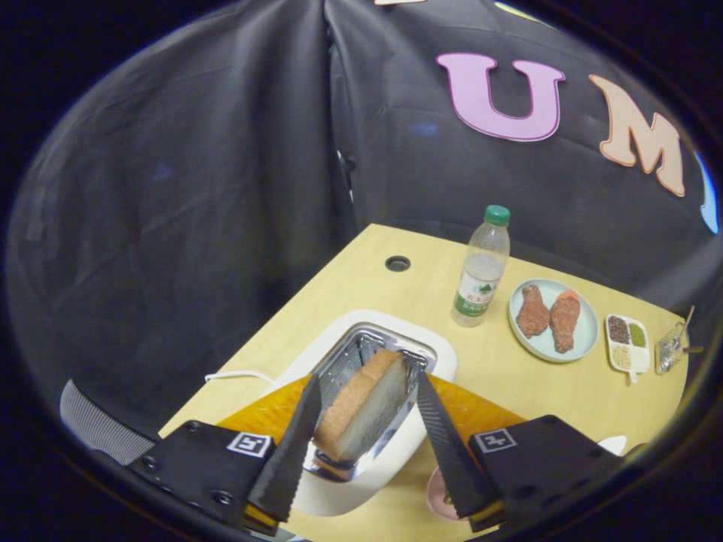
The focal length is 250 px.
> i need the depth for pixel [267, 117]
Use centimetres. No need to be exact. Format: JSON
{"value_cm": 47}
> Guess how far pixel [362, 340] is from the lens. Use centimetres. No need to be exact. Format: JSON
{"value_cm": 22}
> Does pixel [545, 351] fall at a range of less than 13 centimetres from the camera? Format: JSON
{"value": false}
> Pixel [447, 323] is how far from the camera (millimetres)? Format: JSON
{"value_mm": 404}
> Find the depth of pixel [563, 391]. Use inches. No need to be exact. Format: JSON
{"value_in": 10}
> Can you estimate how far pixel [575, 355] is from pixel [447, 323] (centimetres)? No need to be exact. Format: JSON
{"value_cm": 25}
